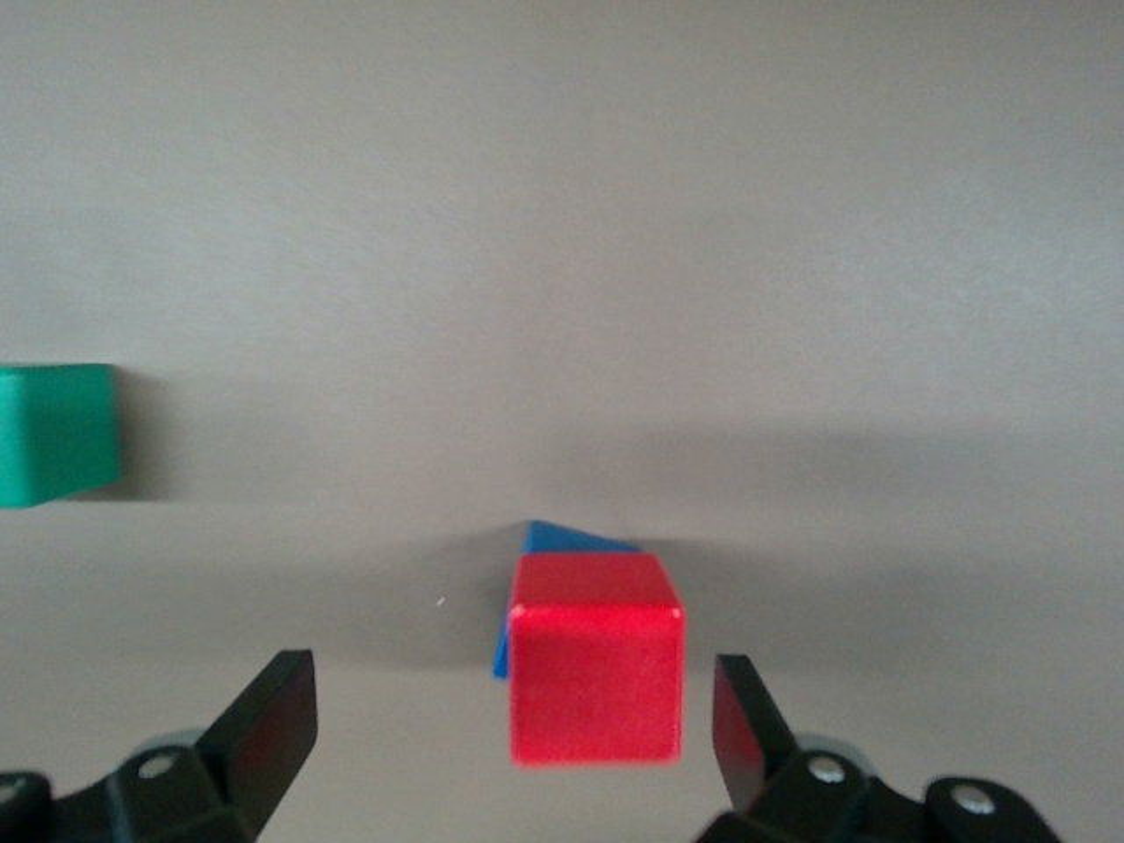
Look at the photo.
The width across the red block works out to 48 millimeters.
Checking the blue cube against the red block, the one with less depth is the red block.
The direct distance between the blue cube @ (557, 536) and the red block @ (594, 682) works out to 95 millimeters.
